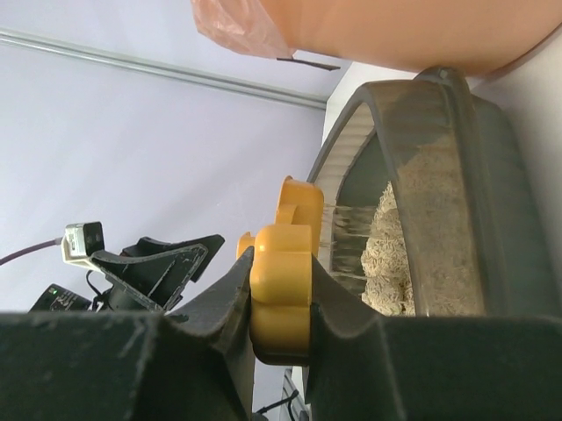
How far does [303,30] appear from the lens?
9.25 inches

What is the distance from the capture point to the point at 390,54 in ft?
0.848

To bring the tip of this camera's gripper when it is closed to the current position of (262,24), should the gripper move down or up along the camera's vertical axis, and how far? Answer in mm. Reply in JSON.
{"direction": "up", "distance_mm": 135}

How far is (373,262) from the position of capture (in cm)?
38.9

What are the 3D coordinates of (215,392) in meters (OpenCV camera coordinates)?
(-0.012, 0.033, 0.063)

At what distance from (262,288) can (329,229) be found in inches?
13.71

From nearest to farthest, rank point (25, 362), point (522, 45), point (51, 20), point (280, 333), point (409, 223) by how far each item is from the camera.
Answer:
point (25, 362), point (280, 333), point (409, 223), point (522, 45), point (51, 20)

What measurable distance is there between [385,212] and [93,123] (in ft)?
2.597

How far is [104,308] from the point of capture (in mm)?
405

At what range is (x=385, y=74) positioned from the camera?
1.743 ft

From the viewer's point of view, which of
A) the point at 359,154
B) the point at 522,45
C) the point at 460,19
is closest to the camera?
the point at 460,19

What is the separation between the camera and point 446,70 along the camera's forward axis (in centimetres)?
24.5

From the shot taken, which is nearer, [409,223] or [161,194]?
[409,223]

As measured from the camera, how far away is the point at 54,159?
841 mm

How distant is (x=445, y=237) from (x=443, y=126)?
0.261 feet

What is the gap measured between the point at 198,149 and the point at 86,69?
1.156ft

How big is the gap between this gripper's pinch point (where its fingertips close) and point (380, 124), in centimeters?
13.2

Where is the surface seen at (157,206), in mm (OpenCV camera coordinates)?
(-317, -16, 866)

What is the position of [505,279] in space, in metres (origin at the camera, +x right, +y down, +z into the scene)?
(0.112, 0.033, 0.170)

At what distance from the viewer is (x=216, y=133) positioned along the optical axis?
3.006 feet

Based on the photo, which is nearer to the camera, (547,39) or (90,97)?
(547,39)

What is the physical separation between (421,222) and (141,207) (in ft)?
2.600

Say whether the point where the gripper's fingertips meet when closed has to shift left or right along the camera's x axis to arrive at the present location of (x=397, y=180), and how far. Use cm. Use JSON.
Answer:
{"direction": "right", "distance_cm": 7.3}

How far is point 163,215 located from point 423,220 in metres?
0.771

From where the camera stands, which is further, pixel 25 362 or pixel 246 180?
pixel 246 180

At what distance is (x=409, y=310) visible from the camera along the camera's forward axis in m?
0.310

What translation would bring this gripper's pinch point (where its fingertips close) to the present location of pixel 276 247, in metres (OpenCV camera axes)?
(0.000, -0.008, -0.052)
